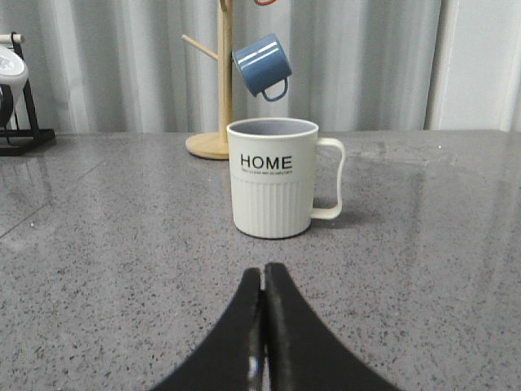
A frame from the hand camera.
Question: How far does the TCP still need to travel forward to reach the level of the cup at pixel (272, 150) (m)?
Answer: 0.23 m

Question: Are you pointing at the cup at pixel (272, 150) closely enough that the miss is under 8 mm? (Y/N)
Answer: N

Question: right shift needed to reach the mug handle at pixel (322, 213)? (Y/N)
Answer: Y

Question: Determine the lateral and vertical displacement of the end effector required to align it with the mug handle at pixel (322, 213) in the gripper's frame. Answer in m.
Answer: right: 0.06 m / down: 0.09 m

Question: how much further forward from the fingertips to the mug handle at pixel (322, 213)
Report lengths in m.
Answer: 0.26 m

